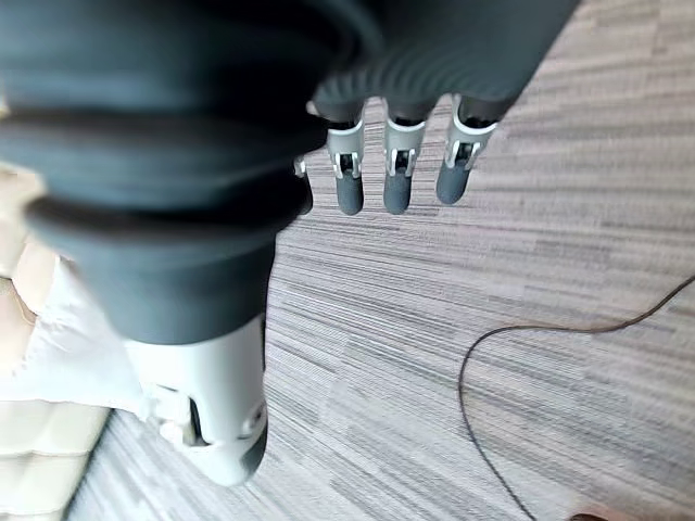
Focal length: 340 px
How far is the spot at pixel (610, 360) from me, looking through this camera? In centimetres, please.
53.0 cm.
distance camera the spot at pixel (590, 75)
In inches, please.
I'd estimate 27.6 in.
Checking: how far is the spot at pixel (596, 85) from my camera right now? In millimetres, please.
About 687 mm from the camera.
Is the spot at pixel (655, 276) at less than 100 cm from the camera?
yes
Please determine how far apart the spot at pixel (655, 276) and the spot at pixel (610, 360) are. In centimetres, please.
Straight line: 14.9 cm.
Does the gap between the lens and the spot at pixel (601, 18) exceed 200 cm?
no
